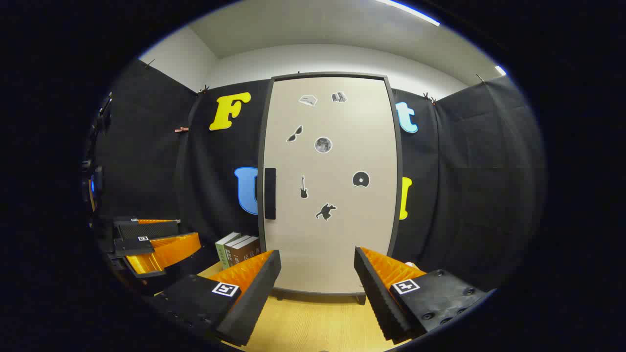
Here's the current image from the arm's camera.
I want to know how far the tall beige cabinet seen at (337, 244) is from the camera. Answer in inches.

15.5 inches.

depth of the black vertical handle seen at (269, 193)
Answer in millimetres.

388 millimetres.

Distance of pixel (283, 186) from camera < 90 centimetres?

Yep.

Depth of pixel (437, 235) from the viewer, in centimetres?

78.9 centimetres.

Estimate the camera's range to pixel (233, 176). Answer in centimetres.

85.8 centimetres.

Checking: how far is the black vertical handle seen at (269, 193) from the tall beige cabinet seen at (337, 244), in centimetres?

23.8 centimetres.

